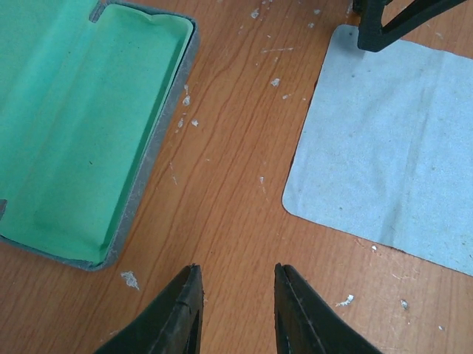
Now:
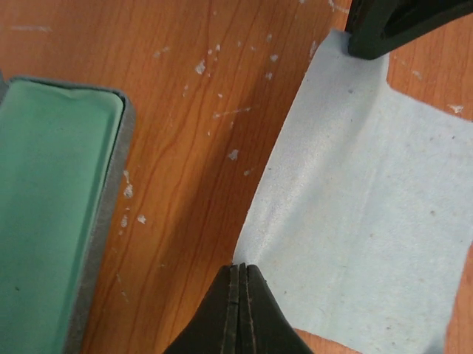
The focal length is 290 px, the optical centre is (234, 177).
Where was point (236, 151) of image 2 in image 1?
[278, 80]
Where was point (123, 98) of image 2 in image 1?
[193, 23]
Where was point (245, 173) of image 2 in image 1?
[284, 97]
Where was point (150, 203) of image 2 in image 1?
[203, 111]
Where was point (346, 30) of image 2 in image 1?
moved
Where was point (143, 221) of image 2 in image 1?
[195, 124]
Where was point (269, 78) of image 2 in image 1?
[311, 27]
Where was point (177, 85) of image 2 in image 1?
[234, 25]
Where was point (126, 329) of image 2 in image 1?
[173, 205]
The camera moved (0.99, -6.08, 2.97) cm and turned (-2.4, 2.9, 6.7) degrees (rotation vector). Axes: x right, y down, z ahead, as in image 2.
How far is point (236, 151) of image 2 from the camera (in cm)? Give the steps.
Same point in image 1: (278, 80)
Lens distortion: small
Without the rotation = (278, 80) rotated by (2.4, -2.9, -6.7) degrees = (251, 63)
Parallax in y = 63 - 151 = -88 px
Pixels from centre = 63 - 177 = -114 px
Depth = (focal length * move down - pixels from centre * move ahead) / parallax = (290 * (-6.08) - (-114) * 2.97) / (-88) = (-1763.2 - (-338.58)) / (-88) = -1424.62 / (-88) = 16.2 cm
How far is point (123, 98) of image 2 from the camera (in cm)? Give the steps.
Same point in image 1: (193, 23)
Lens distortion: small
Without the rotation = (193, 23) rotated by (2.4, -2.9, -6.7) degrees = (158, 12)
Parallax in y = 12 - 98 = -86 px
Pixels from centre = 12 - 177 = -165 px
Depth = (focal length * move down - pixels from centre * move ahead) / parallax = (290 * (-6.08) - (-165) * 2.97) / (-86) = (-1763.2 - (-490.05)) / (-86) = -1273.15 / (-86) = 14.8 cm
